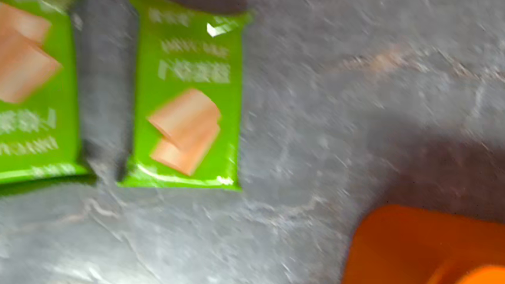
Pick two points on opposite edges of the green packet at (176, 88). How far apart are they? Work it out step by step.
Real size: about 4.3 cm
Opposite edges: (135, 87), (241, 91)
Apparent size = sqrt((241 - 135)^2 + (91 - 87)^2) = 106 px
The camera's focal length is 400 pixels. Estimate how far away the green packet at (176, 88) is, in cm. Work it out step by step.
Distance = focal length * real size / apparent size = 400 * 4.3 / 106 = 16.2 cm
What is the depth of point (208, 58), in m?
0.160
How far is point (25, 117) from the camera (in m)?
0.147
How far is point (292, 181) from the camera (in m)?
0.194
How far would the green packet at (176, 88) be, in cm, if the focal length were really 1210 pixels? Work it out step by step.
Distance = focal length * real size / apparent size = 1210 * 4.3 / 106 = 49.1 cm
